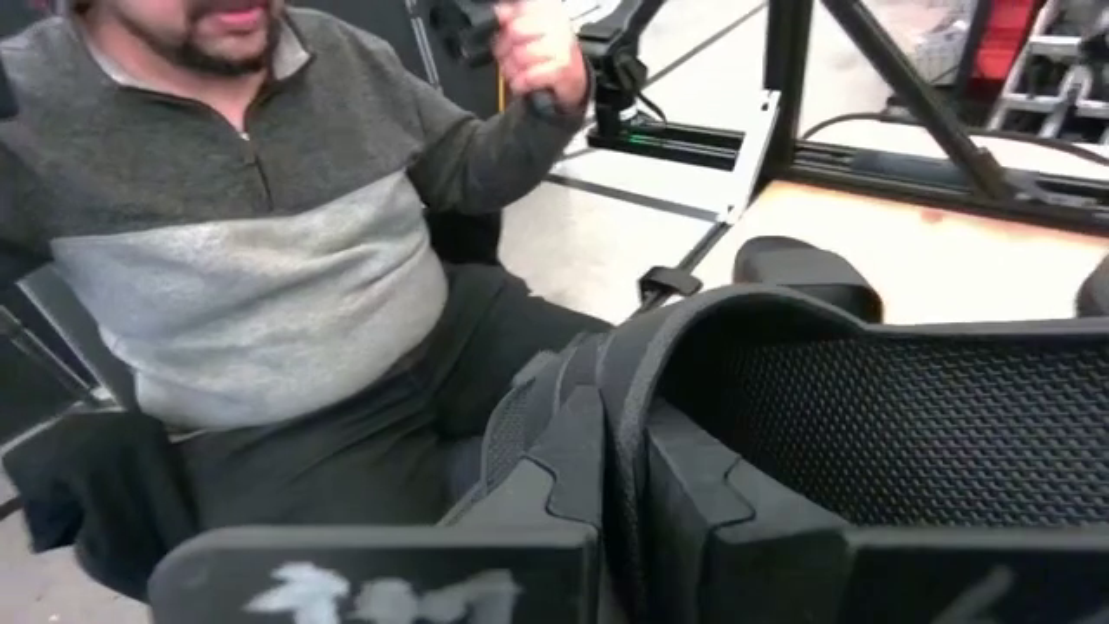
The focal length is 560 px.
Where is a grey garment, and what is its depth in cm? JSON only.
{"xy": [236, 248], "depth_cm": 59.4}
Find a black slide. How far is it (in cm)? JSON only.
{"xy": [780, 260], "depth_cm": 46.8}
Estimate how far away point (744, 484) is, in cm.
6.7
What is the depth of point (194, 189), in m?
0.581
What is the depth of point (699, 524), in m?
0.061
